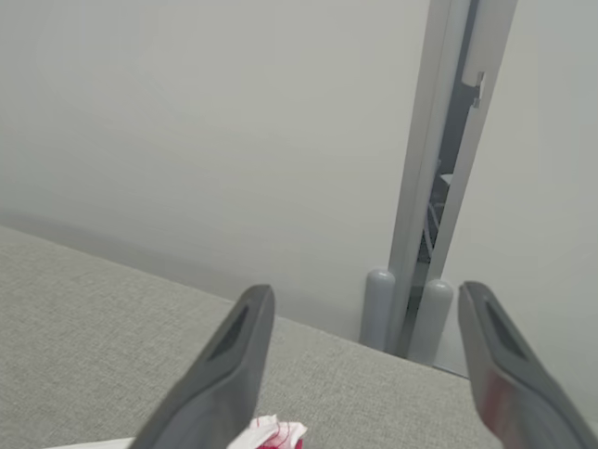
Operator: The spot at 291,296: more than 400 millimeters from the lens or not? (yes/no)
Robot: yes
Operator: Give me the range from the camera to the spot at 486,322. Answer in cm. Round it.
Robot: I'd estimate 9 centimeters.
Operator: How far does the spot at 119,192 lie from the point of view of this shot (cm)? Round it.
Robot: Maybe 63 centimeters.
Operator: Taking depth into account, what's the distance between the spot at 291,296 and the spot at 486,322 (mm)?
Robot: Around 513 millimeters.
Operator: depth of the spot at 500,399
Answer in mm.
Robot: About 77 millimeters from the camera.
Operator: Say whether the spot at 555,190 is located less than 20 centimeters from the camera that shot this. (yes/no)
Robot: no
